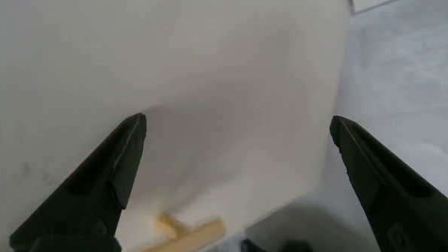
[request] Find the depth of the spot at pixel (331, 237). Answer in centimeters.
[reply] 61.5 centimetres.
[request] how far between the spot at pixel (362, 229) and the spot at pixel (363, 79)
Answer in centimeters.
[reply] 36.0 centimetres.
[request] How far back from the lens is the spot at pixel (419, 132), in centimeters?
[reply] 53.9 centimetres.
[request] Say the depth of the spot at pixel (420, 34). Answer in centimeters.
[reply] 55.9 centimetres.
[request] Depth reading at the spot at pixel (362, 229), in centimeters?
[reply] 57.9 centimetres.
